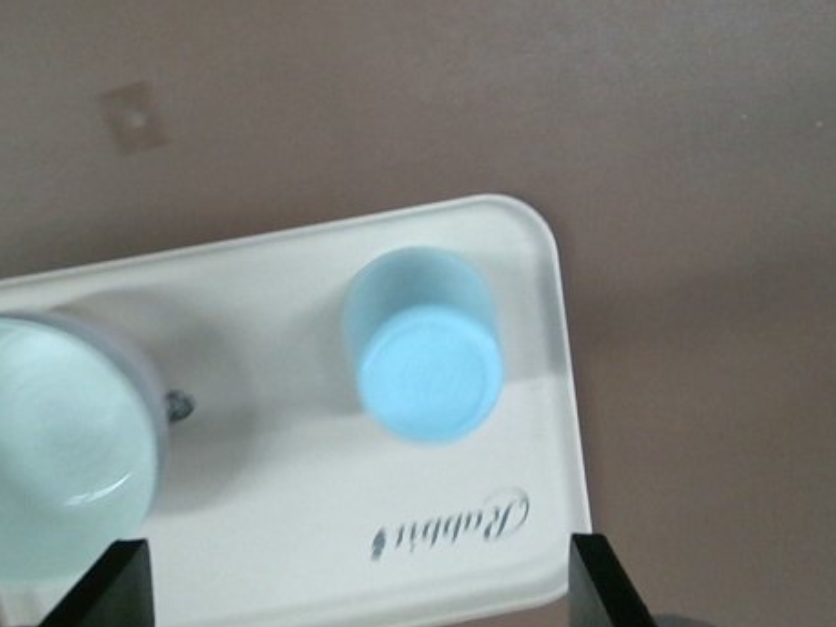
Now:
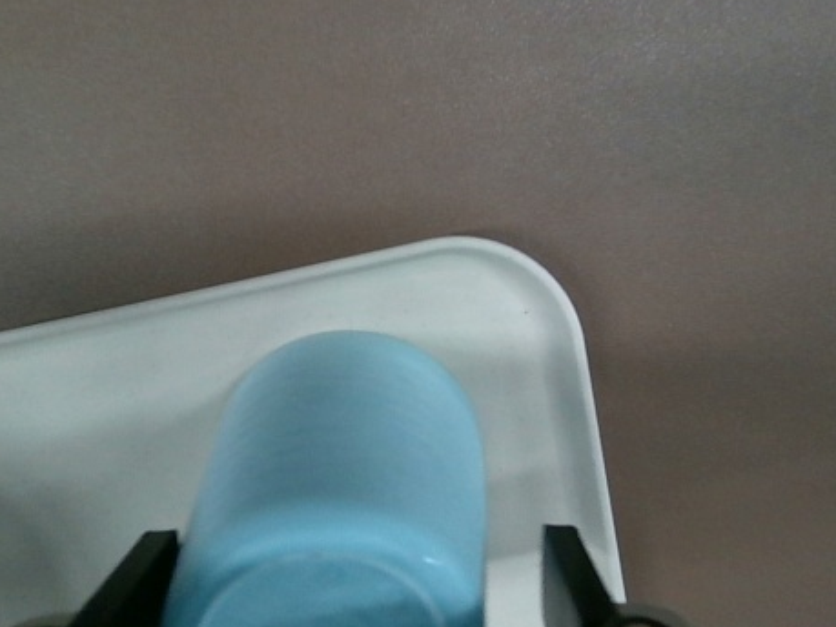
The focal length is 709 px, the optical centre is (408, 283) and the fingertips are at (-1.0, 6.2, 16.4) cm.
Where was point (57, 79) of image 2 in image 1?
[274, 98]
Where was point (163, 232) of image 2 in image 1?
[323, 187]
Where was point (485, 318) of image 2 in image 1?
[501, 241]
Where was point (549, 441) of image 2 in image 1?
[536, 313]
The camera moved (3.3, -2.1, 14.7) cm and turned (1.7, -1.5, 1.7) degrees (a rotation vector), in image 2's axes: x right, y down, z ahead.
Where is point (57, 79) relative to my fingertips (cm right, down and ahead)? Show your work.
Match in image 1: (274, 98)
Lens distortion: small
Corrected for the turn = (274, 98) rotated by (-1.7, 1.5, -1.7) degrees = (289, 125)
Disparity in x = 289 - 57 = 232 px
Pixels from centre = 289 - 408 = -119 px
Depth = (focal length × move right - pixels from centre × move ahead) / disparity = (709 × 3.3 - (-119) × 14.7) / 232 = (2339.7 - (-1749.3)) / 232 = 4089 / 232 = 17.6 cm
Right of the camera = (x - centre x) × depth / focal length = (57 - 408) × 17.6 / 709 = -8.7 cm
Down from the camera = (y - centre y) × depth / focal length = (79 - 283) × 17.6 / 709 = -5.1 cm
From the fingertips = (right, down, depth) - fingertips = (-8.7, -5.1, 17.6) - (-1.0, 6.2, 16.4) = (-7.7, -11.3, 1.2) cm
Between the fingers? no
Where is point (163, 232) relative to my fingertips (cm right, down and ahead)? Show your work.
Match in image 1: (323, 187)
Lens distortion: small
Corrected for the turn = (323, 187) rotated by (-1.7, 1.5, -1.7) degrees = (340, 211)
Disparity in x = 340 - 163 = 177 px
Pixels from centre = 340 - 408 = -68 px
Depth = (focal length × move right - pixels from centre × move ahead) / disparity = (709 × 3.3 - (-68) × 14.7) / 177 = (2339.7 - (-999.6)) / 177 = 3339.3 / 177 = 18.9 cm
Right of the camera = (x - centre x) × depth / focal length = (163 - 408) × 18.9 / 709 = -6.5 cm
Down from the camera = (y - centre y) × depth / focal length = (232 - 283) × 18.9 / 709 = -1.4 cm
From the fingertips = (right, down, depth) - fingertips = (-6.5, -1.4, 18.9) - (-1.0, 6.2, 16.4) = (-5.5, -7.6, 2.5) cm
Between the fingers? no
